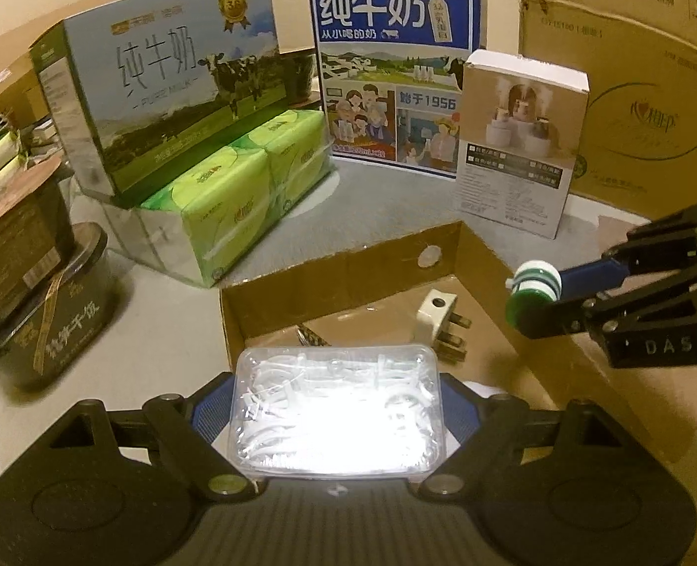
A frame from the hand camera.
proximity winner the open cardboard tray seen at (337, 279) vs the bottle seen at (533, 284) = The bottle
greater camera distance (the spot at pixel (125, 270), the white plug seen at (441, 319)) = The spot at pixel (125, 270)
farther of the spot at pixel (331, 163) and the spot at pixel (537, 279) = The spot at pixel (331, 163)
